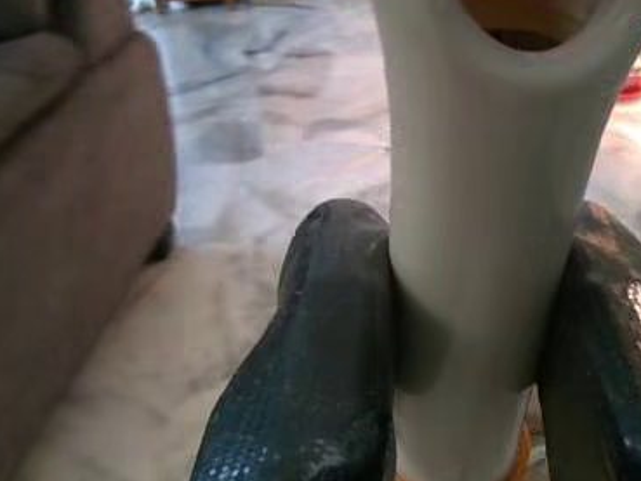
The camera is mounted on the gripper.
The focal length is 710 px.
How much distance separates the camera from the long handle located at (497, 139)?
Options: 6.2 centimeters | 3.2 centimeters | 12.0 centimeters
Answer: 6.2 centimeters
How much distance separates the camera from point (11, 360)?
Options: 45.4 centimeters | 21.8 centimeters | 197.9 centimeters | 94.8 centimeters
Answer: 94.8 centimeters
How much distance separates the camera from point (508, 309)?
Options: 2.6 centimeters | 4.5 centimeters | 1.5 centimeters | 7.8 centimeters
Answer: 7.8 centimeters
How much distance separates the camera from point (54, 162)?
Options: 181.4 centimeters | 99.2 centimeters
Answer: 99.2 centimeters
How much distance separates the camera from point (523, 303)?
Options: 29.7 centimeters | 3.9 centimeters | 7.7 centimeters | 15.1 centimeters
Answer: 7.7 centimeters
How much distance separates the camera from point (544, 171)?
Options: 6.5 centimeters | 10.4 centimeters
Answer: 6.5 centimeters
